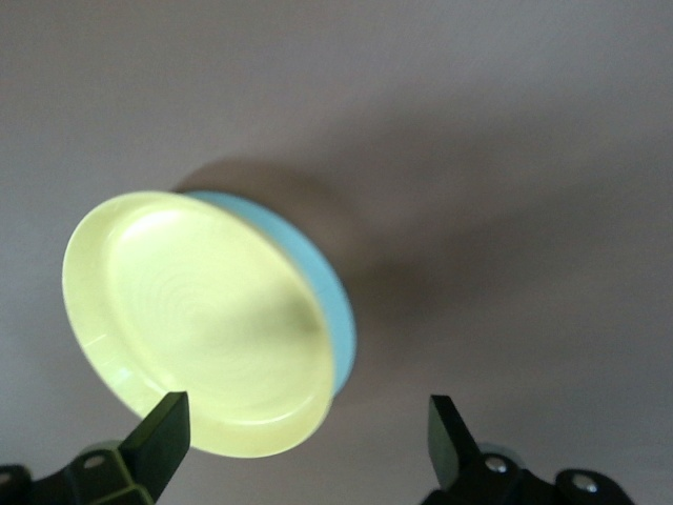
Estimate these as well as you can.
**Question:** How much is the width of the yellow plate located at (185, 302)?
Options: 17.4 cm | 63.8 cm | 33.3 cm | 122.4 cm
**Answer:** 17.4 cm

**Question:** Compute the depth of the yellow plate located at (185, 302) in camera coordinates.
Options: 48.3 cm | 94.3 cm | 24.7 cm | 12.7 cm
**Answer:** 24.7 cm

